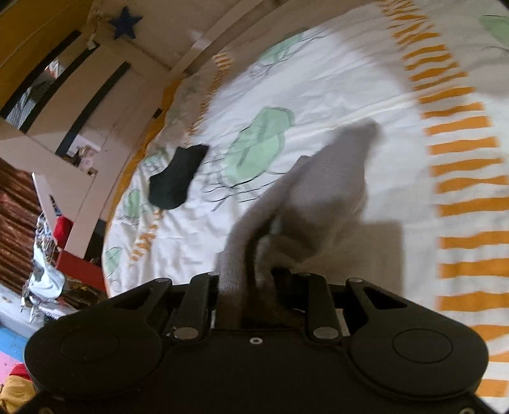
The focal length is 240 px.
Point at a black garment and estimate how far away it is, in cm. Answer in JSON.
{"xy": [178, 178], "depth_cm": 70.2}
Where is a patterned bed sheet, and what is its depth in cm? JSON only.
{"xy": [318, 79], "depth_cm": 46.5}
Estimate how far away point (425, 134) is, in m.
0.24
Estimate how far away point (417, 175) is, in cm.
22.9
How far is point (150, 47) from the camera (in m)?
1.10
